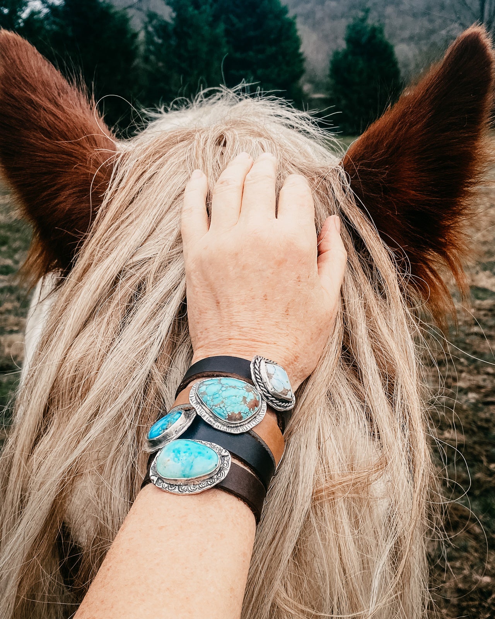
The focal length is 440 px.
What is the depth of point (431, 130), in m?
0.340
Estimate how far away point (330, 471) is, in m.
0.321
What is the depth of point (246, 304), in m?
0.293
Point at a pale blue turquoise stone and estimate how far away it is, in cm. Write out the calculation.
Position in the image: (186, 460)
Edge pixels: (156, 462), (219, 458)
Apparent span = sqrt((219 - 156)^2 + (462 - 458)^2) = 63 px
Actual span ≈ 3.5 cm
Depth = focal length * actual span / apparent span = 440 * 3.5 / 63 = 24.4 cm
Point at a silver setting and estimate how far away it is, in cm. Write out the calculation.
Position in the image: (195, 481)
Edge pixels: (156, 486), (231, 461)
Apparent span = sqrt((231 - 156)^2 + (486 - 461)^2) = 79 px
Actual span ≈ 4.3 cm
Depth = focal length * actual span / apparent span = 440 * 4.3 / 79 = 23.9 cm
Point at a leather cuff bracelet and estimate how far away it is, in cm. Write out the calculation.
Position in the image: (235, 487)
Edge pixels: (148, 465), (265, 495)
Apparent span = sqrt((265 - 148)^2 + (495 - 465)^2) = 121 px
Actual span ≈ 6.8 cm
Depth = focal length * actual span / apparent span = 440 * 6.8 / 121 = 24.7 cm
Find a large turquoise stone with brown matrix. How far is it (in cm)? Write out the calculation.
Position in the image: (229, 399)
Edge pixels: (197, 388), (259, 408)
Apparent span = sqrt((259 - 197)^2 + (408 - 388)^2) = 65 px
Actual span ≈ 3.9 cm
Depth = focal length * actual span / apparent span = 440 * 3.9 / 65 = 26.4 cm
